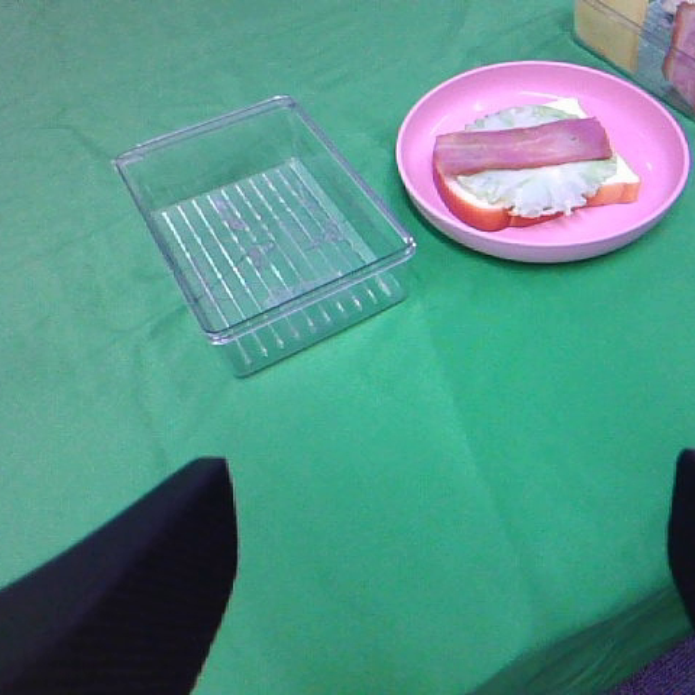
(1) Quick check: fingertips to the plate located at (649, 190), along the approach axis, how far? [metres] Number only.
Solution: 0.415
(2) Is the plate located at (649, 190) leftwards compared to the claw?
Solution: no
